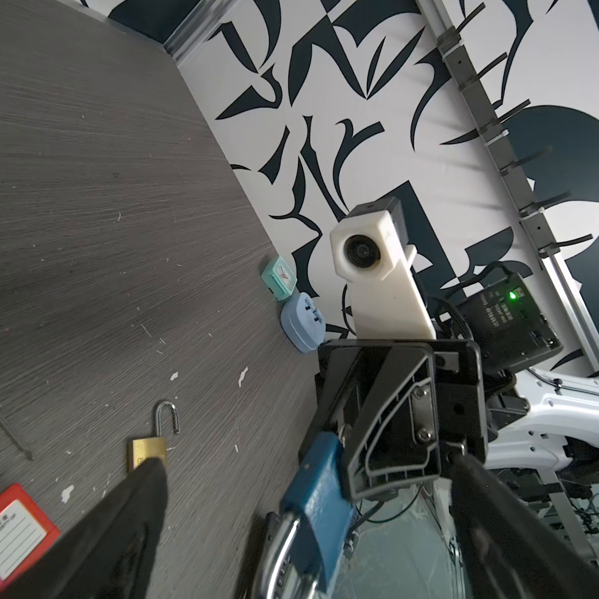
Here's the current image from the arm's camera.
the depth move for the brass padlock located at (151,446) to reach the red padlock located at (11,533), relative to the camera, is closer
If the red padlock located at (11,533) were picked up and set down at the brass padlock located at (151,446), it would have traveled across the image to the right.
